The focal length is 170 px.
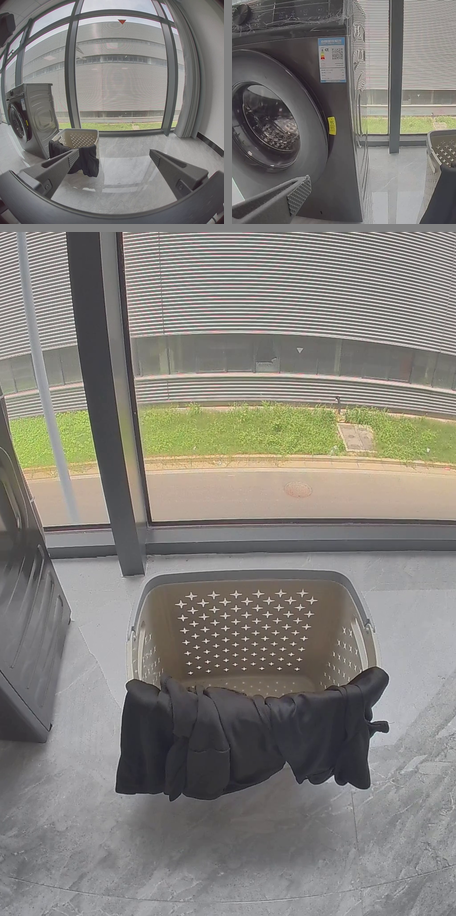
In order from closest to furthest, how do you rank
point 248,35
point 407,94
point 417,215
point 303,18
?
point 303,18 → point 248,35 → point 417,215 → point 407,94

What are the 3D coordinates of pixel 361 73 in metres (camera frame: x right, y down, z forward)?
(0.059, -0.140, 0.596)

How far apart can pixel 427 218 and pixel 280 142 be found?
0.572 m

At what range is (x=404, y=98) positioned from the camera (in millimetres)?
1054

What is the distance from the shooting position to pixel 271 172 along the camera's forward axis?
601 millimetres

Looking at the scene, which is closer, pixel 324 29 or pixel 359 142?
pixel 324 29

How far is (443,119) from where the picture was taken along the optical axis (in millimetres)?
1047

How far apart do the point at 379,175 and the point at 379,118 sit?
0.399 metres

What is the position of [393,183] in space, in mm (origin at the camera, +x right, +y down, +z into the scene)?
(249, 384, 825)

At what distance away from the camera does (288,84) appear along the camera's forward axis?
400mm

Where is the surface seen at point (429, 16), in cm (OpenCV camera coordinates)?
(49.7, -57.9, 80.7)

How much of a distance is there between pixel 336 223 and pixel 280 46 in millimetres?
695

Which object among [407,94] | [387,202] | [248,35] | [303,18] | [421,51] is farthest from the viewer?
[407,94]

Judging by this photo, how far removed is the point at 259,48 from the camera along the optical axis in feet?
1.372

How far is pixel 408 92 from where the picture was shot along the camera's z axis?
1032mm

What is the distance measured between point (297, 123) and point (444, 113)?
1004mm

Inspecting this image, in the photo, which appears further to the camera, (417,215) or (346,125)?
(417,215)

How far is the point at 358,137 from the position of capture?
0.556 metres

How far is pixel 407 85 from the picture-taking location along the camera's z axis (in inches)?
39.79

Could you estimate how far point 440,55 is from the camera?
883mm

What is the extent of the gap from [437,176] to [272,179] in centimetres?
59.1

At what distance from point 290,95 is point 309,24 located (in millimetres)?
177

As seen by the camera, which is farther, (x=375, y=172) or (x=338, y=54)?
(x=375, y=172)
